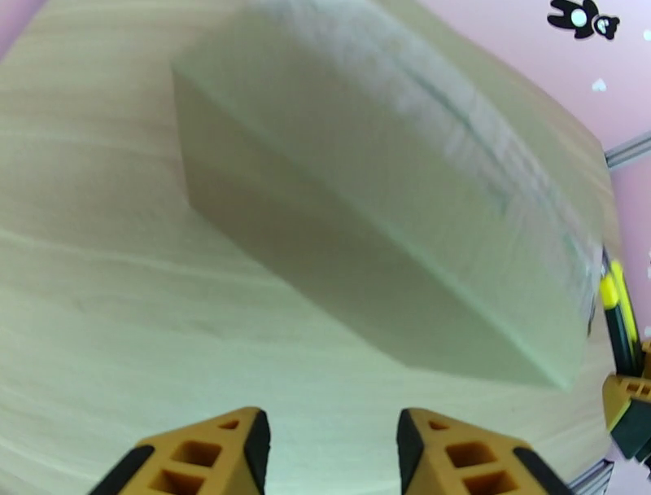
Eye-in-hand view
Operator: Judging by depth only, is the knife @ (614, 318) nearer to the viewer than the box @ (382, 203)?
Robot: No
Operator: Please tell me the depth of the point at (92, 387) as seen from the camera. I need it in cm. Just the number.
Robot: 18.9
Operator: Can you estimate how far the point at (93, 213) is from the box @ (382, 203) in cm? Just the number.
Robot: 22.7
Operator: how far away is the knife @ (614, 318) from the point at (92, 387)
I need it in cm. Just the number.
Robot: 36.6
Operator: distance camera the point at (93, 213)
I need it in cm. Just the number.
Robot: 21.4
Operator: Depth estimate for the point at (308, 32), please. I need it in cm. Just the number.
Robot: 11.0
